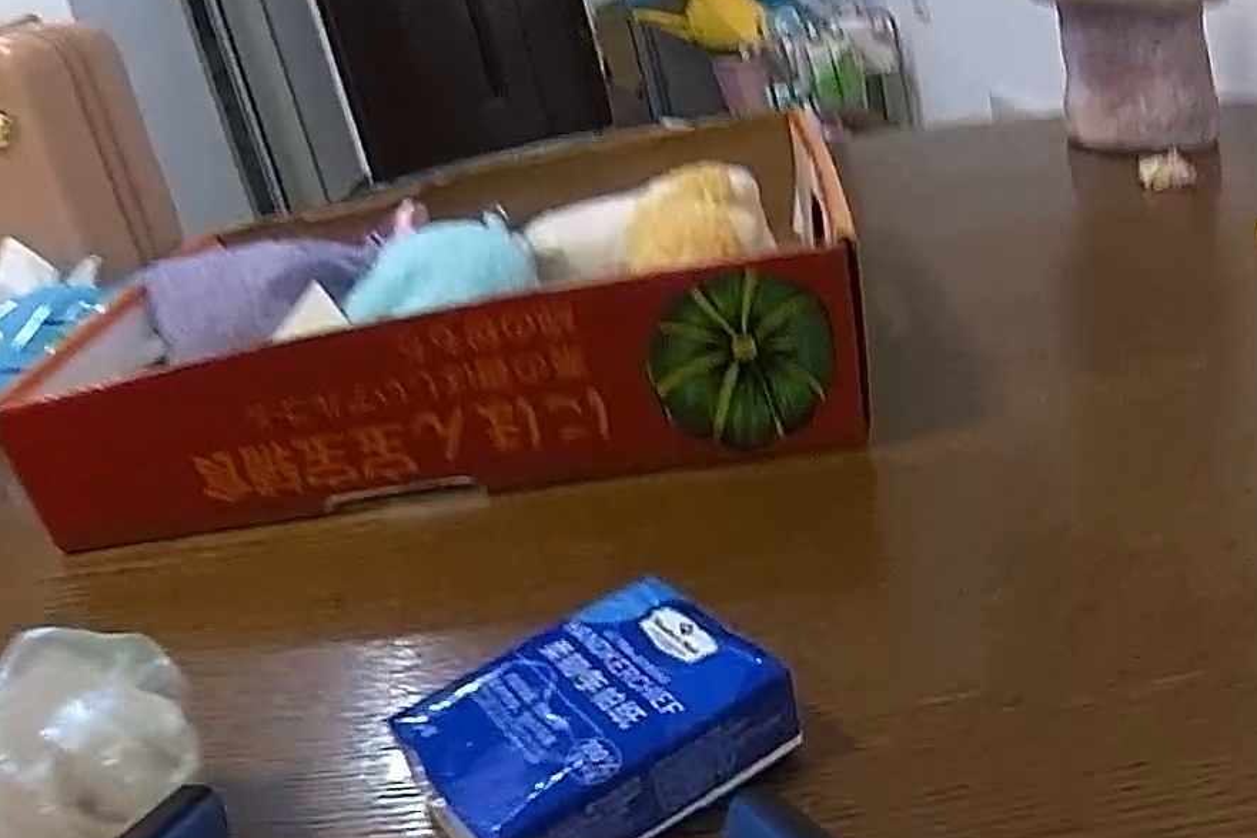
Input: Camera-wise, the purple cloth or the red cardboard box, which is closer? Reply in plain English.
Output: Of the red cardboard box and the purple cloth, the one nearer the lens is the red cardboard box.
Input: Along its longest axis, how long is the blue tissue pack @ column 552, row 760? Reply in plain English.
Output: End to end, the blue tissue pack @ column 552, row 760 spans about 0.076 m.
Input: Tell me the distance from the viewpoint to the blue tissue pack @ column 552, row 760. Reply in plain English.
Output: The range from the camera to the blue tissue pack @ column 552, row 760 is 0.211 m.
